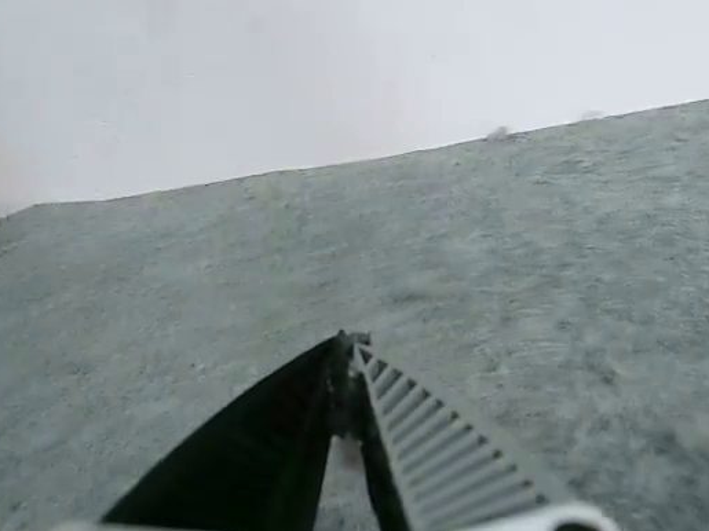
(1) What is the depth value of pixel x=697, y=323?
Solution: Looks like 25.7 centimetres.
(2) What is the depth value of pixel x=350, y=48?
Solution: Looks like 42.3 centimetres.
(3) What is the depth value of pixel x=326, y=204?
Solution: Looks like 42.0 centimetres.
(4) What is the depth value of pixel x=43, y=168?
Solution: Looks like 52.9 centimetres.
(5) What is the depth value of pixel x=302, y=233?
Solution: Looks like 40.1 centimetres.
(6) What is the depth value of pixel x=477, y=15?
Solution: Looks like 39.6 centimetres.
